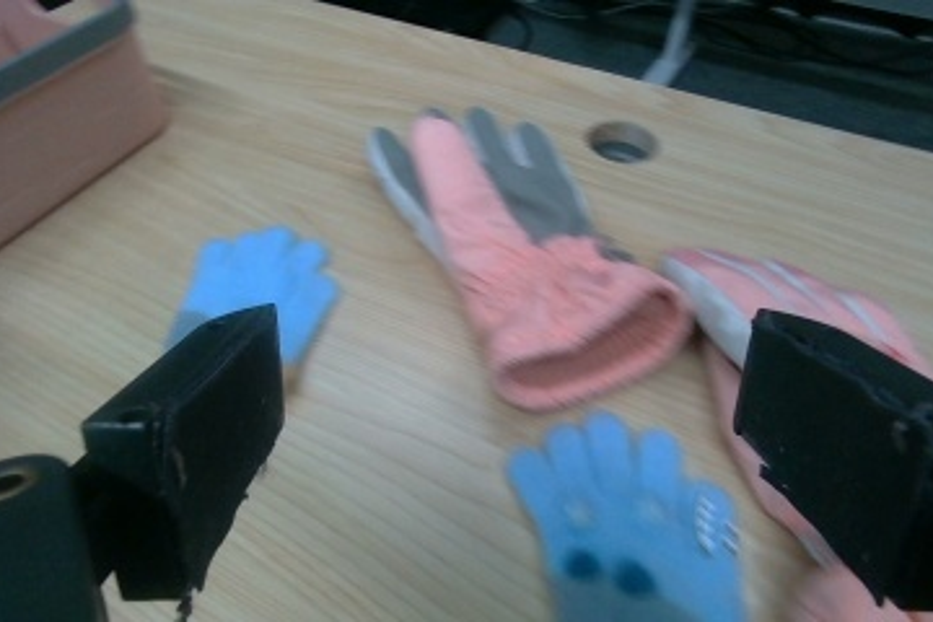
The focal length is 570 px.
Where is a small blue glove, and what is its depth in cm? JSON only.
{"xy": [633, 524], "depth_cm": 21.9}
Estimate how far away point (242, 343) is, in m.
0.08
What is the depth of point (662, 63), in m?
1.54
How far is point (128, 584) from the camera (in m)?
0.07
